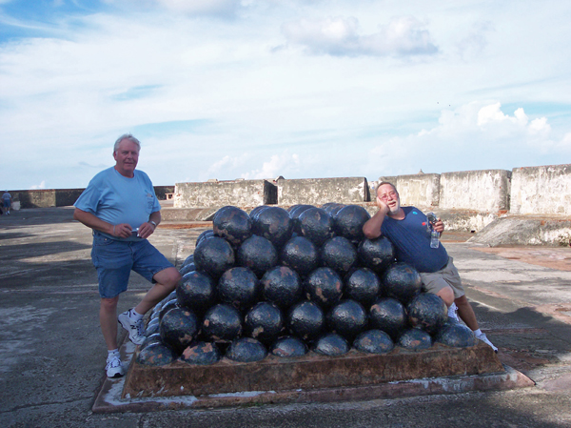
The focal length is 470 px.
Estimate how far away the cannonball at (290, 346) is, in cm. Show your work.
Opposite edges: (270, 348), (306, 348)
True size ≈ 21.0 cm
Size in pixels = 306 - 270 = 36 px
Distance = focal length * true size / size in pixels = 470 * 21.0 / 36 = 274.2 cm
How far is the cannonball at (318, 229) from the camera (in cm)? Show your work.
Opposite edges: (317, 207), (317, 246)
True size ≈ 25.8 cm
Size in pixels = 246 - 207 = 39 px
Distance = focal length * true size / size in pixels = 470 * 25.8 / 39 = 310.9 cm
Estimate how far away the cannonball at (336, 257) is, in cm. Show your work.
Opposite edges: (340, 236), (340, 273)
True size ≈ 24.3 cm
Size in pixels = 273 - 236 = 37 px
Distance = focal length * true size / size in pixels = 470 * 24.3 / 37 = 308.7 cm
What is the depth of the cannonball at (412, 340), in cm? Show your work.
Opposite edges: (398, 339), (432, 340)
True size ≈ 20.6 cm
Size in pixels = sqrt((432 - 398)^2 + (340 - 339)^2) = 34 px
Distance = focal length * true size / size in pixels = 470 * 20.6 / 34 = 284.8 cm
